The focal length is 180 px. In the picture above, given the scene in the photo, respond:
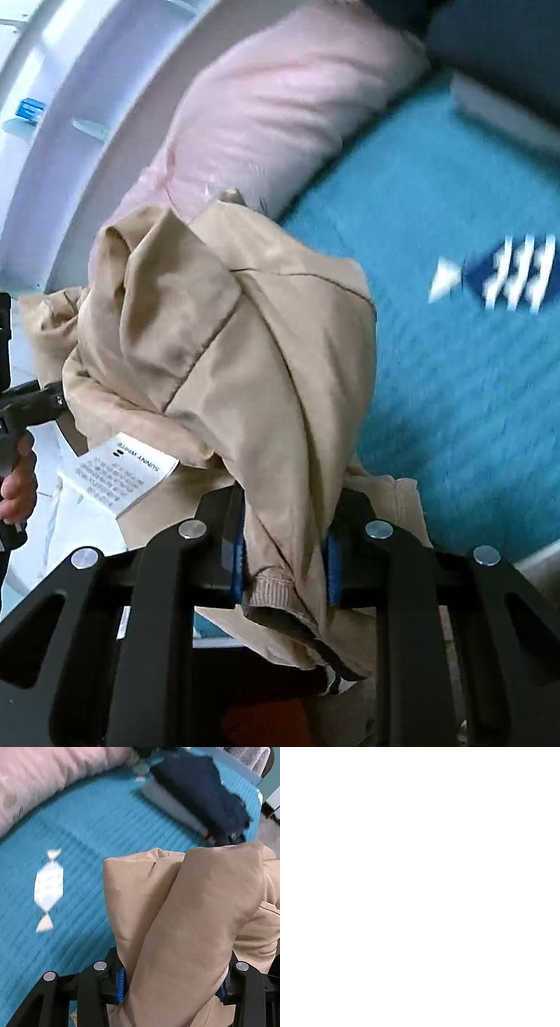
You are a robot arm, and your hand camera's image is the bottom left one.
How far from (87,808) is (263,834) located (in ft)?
5.64

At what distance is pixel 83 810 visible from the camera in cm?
41.7

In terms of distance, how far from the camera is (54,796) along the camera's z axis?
1.374 feet

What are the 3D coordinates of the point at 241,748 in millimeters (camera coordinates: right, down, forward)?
(556, -851, 683)

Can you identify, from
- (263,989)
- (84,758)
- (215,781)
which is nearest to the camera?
(263,989)

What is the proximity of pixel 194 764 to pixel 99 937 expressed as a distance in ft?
1.68

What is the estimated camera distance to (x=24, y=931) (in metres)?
0.28

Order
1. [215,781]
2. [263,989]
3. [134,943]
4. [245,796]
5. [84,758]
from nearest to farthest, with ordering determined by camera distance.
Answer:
1. [263,989]
2. [134,943]
3. [84,758]
4. [215,781]
5. [245,796]

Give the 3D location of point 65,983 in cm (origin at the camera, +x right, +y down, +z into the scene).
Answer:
(-4.0, 4.8, 7.6)

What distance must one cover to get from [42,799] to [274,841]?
1.99 m

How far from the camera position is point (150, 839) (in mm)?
423

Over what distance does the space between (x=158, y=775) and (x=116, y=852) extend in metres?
0.23

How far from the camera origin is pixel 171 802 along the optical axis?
42.7 cm

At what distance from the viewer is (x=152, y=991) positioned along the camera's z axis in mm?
70

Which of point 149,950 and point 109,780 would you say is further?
point 109,780

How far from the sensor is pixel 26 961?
25.8 cm

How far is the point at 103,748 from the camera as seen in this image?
13.44 inches

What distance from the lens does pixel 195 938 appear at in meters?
0.07

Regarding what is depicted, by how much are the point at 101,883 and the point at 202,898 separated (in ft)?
0.96

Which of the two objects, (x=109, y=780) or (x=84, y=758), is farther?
(x=109, y=780)

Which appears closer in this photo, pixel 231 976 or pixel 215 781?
pixel 231 976

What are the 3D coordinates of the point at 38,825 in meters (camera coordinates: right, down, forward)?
(-0.264, -0.154, 0.375)

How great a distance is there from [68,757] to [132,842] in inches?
10.29
